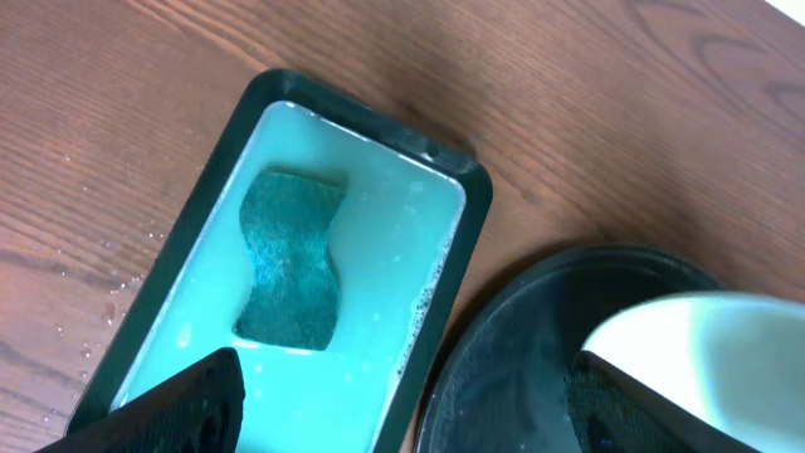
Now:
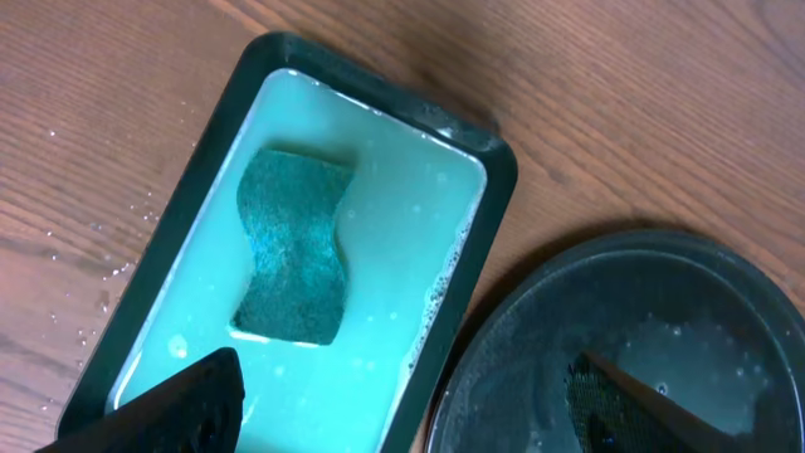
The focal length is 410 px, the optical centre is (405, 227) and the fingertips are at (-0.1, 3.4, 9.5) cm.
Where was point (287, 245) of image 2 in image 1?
[285, 258]
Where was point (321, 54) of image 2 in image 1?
[316, 89]
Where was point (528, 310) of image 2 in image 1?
[507, 318]
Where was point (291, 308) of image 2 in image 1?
[288, 317]
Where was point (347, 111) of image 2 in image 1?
[339, 138]
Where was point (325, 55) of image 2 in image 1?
[319, 90]
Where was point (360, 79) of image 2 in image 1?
[351, 111]
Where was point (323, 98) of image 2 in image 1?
[318, 127]
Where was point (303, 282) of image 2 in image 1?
[300, 292]
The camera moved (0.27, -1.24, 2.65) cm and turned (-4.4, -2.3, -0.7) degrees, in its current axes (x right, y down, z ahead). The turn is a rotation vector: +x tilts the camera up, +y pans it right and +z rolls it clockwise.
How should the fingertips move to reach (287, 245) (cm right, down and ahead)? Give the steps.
Match in image 1: (285, 258)
Lens distortion: small
With the camera's turn undone = (285, 258) rotated by (4.4, 2.3, 0.7) degrees = (303, 225)
Parallax in y = 225 - 245 = -20 px
Pixels from centre = 225 - 227 = -2 px
Depth = (focal length · move down - pixels from centre · move ahead) / parallax = (410 · (-1.24) - (-2) · 2.65) / (-20) = (-508.4 - (-5.3)) / (-20) = -503.1 / (-20) = 25.2 cm
Right of the camera = (x - centre x) · depth / focal length = (287 - 405) · 25.2 / 410 = -7.3 cm
Down from the camera = (y - centre y) · depth / focal length = (245 - 227) · 25.2 / 410 = 1.1 cm
From the fingertips = (right, down, depth) - fingertips = (-7.3, 1.1, 25.2) - (-0.1, 3.4, 9.5) = (-7.2, -2.3, 15.7) cm
Would closing now pinch that exact spot? no
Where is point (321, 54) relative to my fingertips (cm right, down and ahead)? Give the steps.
Match in image 1: (316, 89)
Lens distortion: small
With the camera's turn undone = (316, 89) rotated by (4.4, 2.3, 0.7) degrees = (333, 53)
Parallax in x = 333 - 321 = 12 px
Pixels from centre = 333 - 405 = -72 px
Depth = (focal length · move right - pixels from centre · move ahead) / parallax = (410 · 0.27 - (-72) · 2.65) / 12 = (110.7 - (-190.8)) / 12 = 301.5 / 12 = 25.1 cm
Right of the camera = (x - centre x) · depth / focal length = (321 - 405) · 25.1 / 410 = -5.1 cm
Down from the camera = (y - centre y) · depth / focal length = (54 - 227) · 25.1 / 410 = -10.6 cm
From the fingertips = (right, down, depth) - fingertips = (-5.1, -10.6, 25.1) - (-0.1, 3.4, 9.5) = (-5.0, -14.0, 15.6) cm
Would closing now pinch that exact spot? no
